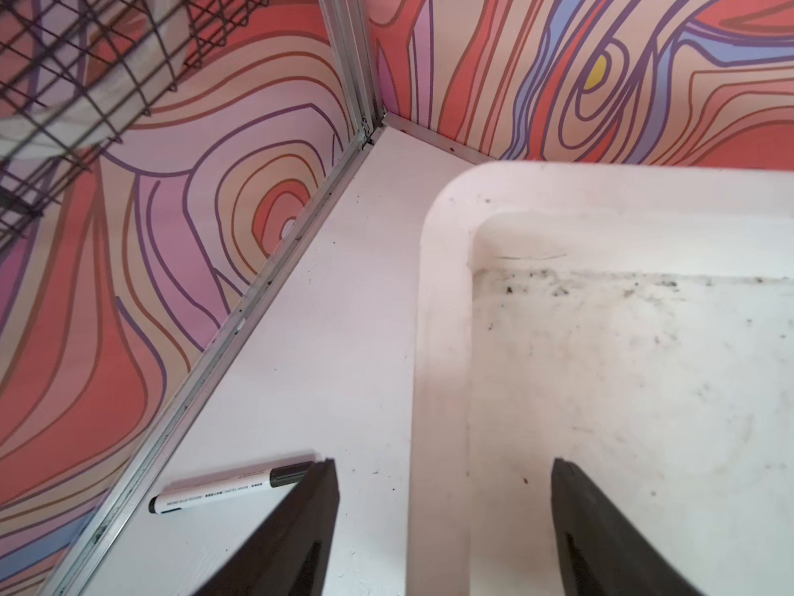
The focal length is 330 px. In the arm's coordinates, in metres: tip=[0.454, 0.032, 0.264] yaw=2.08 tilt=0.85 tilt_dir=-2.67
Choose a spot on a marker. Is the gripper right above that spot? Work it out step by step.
Marker: at (259, 481)
Going straight down, the gripper lands at: (442, 481)
Gap right in the image ≈ -0.156 m
Gap up in the image ≈ -0.024 m
Image right, in the arm's axes = (cos(yaw), sin(yaw)) = (cos(2.08), sin(2.08)) = (-0.487, 0.873)
Image up, in the arm's axes = (-sin(yaw), cos(yaw)) = (-0.873, -0.487)
Move = gap right × image right + gap up × image up = -0.156 × (-0.487, 0.873) + (-0.024) × (-0.873, -0.487) = (0.097, -0.124) m
Goal = tip + move = (0.454, 0.032) + (0.097, -0.124) = (0.551, -0.092) m
Distance to move = √(0.097² + (-0.124)²) = 0.157 m
Lined up (within 0.02 m)? 0.157 ≥ 0.02, so no
